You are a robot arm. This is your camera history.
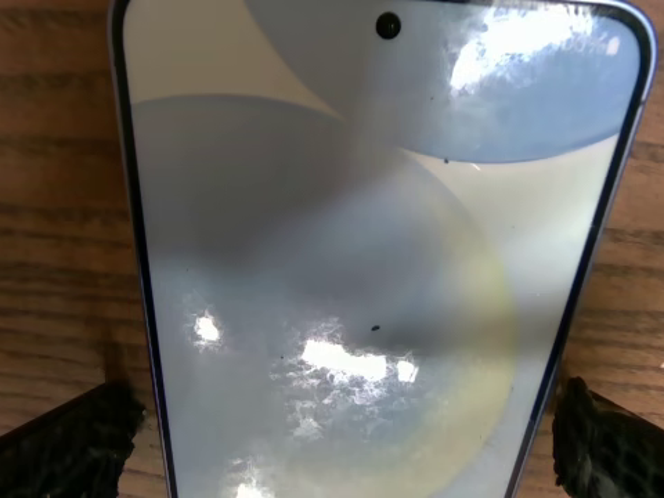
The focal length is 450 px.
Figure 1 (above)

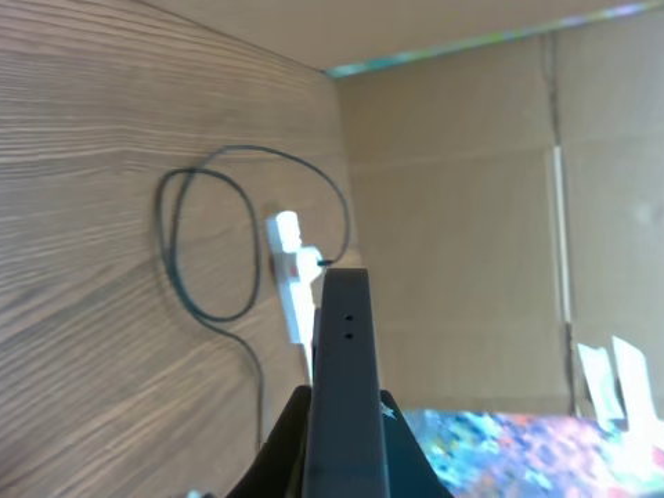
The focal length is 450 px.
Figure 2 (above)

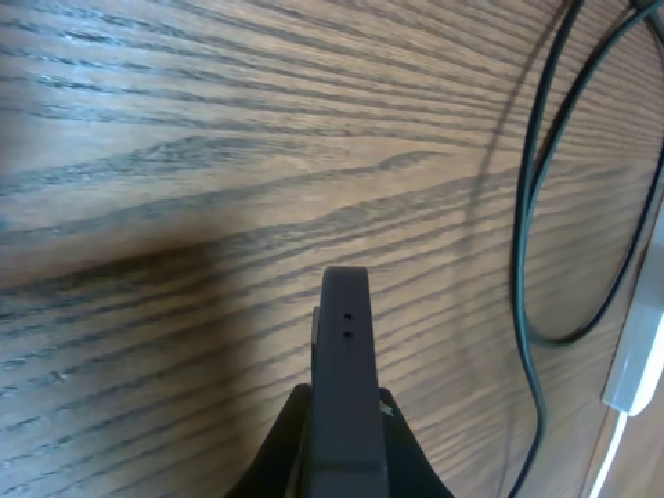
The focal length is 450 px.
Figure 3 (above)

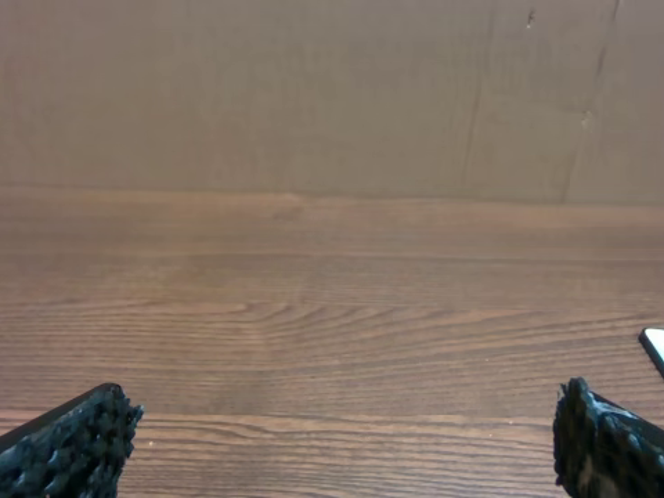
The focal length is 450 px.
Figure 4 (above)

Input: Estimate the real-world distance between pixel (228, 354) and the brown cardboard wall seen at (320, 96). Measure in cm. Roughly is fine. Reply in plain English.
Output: Roughly 36 cm.
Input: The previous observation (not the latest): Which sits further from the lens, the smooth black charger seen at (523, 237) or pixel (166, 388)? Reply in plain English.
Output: Looks like the smooth black charger seen at (523, 237).
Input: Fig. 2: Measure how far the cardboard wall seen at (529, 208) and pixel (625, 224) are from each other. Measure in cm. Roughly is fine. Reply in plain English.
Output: About 18 cm, straight-line.
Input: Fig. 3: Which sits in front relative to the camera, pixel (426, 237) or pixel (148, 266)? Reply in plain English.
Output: Pixel (148, 266), by the look of it.
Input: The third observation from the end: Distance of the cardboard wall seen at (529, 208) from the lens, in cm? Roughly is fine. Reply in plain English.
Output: The depth is 91 cm.
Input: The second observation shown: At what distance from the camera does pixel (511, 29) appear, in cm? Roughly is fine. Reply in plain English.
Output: 81 cm, roughly.
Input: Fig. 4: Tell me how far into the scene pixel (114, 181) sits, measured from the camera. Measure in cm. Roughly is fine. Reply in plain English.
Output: Pixel (114, 181) sits about 63 cm away.
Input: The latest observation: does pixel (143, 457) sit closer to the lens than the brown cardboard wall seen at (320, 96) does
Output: yes
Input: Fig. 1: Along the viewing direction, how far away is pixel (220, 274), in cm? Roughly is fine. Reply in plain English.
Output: That's 8 cm.
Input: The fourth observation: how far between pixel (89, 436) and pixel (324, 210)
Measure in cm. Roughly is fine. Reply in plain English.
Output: approx 51 cm
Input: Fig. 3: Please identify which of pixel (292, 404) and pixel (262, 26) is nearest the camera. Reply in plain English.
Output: Pixel (292, 404), it seems.
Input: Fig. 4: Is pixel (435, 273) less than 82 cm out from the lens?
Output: yes
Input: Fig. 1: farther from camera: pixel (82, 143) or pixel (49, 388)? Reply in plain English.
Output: Farther: pixel (49, 388)
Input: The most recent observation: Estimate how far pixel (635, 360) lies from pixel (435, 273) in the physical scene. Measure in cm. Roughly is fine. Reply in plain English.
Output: Best guess: 19 cm.
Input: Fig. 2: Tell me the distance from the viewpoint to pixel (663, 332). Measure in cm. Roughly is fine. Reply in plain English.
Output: Pixel (663, 332) sits about 87 cm away.
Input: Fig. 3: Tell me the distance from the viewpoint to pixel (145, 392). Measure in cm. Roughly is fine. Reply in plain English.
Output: Roughly 12 cm.
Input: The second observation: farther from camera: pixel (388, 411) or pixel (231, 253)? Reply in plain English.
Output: Pixel (231, 253), by depth.
